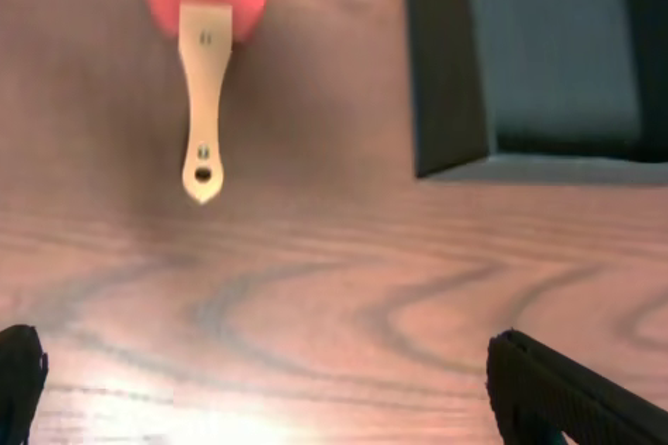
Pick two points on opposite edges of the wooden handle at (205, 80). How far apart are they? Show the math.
Actual span ≈ 13.1 cm
Edge pixels: (205, 3), (205, 203)
Span in pixels = 203 − 3 = 200 px
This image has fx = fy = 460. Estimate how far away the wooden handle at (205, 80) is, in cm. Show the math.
Distance from the camera = focal length × actual span / span in pixels = 460 × 13.1 / 200 = 30.1 cm
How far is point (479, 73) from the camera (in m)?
0.25
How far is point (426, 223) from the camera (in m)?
0.32
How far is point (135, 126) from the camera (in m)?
0.29
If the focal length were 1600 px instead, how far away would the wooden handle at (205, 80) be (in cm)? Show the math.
Distance from the camera = focal length × actual span / span in pixels = 1600 × 13.1 / 200 = 104.8 cm
